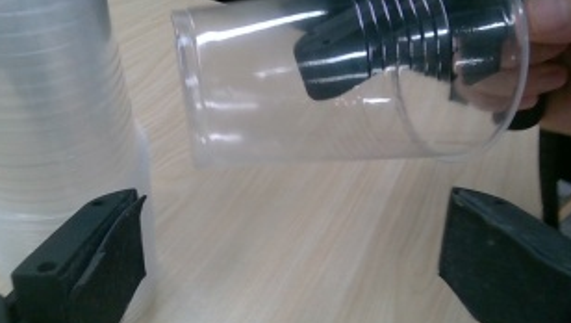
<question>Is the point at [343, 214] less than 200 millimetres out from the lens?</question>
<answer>No.</answer>
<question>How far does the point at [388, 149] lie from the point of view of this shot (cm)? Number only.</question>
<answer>14.4</answer>
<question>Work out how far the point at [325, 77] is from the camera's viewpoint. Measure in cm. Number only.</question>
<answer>12.5</answer>
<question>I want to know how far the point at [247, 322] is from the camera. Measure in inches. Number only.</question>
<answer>8.3</answer>
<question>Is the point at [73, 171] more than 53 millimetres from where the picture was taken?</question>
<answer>Yes.</answer>
